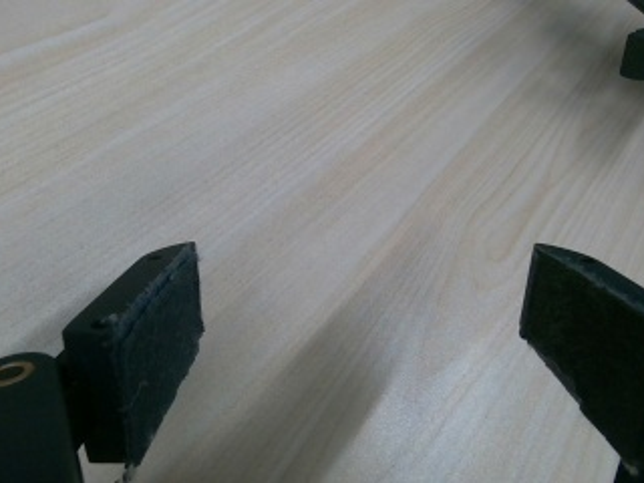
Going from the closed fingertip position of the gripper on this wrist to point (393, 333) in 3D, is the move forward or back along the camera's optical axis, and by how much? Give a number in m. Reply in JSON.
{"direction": "forward", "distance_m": 0.022}

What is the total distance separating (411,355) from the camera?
134 millimetres

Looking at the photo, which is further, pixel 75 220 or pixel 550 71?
pixel 550 71

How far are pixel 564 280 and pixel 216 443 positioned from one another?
0.287ft

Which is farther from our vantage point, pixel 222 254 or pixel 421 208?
pixel 421 208

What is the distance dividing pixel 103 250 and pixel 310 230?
6.1 centimetres

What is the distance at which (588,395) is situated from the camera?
76 millimetres

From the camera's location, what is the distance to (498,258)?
0.163 metres

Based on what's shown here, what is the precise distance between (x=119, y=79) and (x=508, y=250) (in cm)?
15.2

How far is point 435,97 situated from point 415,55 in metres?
0.026

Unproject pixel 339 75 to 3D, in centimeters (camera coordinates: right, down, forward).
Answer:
(0.7, -6.9, 18.2)

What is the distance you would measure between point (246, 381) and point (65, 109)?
0.100 metres

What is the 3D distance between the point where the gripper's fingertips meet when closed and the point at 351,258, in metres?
0.030

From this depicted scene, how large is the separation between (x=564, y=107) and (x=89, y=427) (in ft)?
0.811

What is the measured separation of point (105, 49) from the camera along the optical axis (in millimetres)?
151

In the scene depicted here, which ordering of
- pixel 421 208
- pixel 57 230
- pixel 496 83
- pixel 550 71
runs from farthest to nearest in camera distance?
pixel 550 71 > pixel 496 83 > pixel 421 208 > pixel 57 230

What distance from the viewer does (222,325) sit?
121 millimetres

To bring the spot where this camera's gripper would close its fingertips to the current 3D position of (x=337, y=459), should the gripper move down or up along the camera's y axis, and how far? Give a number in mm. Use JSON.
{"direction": "down", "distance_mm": 50}

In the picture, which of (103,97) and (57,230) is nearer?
(57,230)

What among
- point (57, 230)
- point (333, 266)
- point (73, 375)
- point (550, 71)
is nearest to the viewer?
point (73, 375)

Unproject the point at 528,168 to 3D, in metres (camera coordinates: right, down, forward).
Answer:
(0.092, -0.033, 0.193)

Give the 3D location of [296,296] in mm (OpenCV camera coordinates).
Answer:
(-8, 17, 131)

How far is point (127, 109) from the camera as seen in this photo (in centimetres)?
14.3

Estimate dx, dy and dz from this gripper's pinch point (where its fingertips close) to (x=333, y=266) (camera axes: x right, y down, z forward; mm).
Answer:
(-7, 0, 26)

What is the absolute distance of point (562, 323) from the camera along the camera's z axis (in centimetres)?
8.4

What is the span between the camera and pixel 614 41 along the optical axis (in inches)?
10.88

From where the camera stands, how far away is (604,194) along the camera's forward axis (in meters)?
0.202
